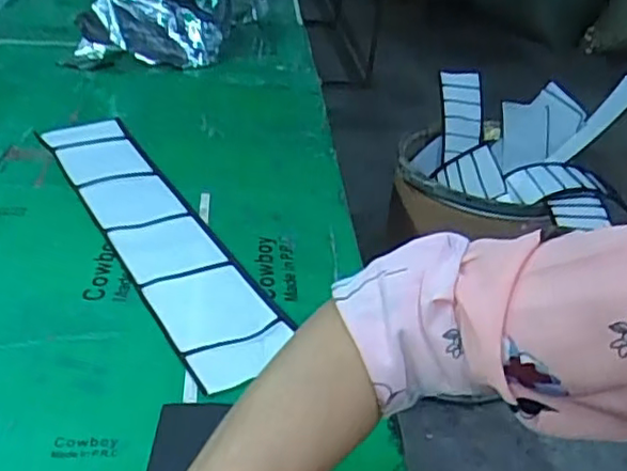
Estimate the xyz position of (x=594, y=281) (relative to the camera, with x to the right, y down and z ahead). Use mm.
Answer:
(104, 17, 251)

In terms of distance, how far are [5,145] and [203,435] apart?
20.15 inches

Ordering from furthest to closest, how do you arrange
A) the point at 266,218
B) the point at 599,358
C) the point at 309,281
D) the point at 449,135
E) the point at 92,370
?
1. the point at 449,135
2. the point at 266,218
3. the point at 309,281
4. the point at 92,370
5. the point at 599,358

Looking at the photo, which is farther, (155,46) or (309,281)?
(155,46)

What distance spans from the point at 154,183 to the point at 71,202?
9.3 cm

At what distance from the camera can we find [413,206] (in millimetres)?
1311

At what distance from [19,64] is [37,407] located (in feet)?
2.399

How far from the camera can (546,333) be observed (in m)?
0.264

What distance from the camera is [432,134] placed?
1.519m

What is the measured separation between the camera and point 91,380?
20.39 inches

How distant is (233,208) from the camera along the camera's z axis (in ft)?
2.455

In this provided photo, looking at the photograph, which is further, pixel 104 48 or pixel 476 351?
pixel 104 48

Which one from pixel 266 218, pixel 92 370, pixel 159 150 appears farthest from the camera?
pixel 159 150

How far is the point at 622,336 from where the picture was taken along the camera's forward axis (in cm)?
24.3

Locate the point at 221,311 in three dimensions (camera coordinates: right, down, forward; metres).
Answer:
(-0.078, 0.064, 0.580)

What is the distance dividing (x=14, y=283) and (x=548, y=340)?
1.583ft

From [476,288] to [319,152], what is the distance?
24.72 inches

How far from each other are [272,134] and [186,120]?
115mm

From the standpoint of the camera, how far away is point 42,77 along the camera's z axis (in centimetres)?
102.6

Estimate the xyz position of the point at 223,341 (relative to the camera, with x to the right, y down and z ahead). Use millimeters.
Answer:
(-73, 86, 555)

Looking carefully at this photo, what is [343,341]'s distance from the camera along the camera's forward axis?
0.300 metres

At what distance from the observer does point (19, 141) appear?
0.819 meters

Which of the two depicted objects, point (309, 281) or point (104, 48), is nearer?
point (309, 281)
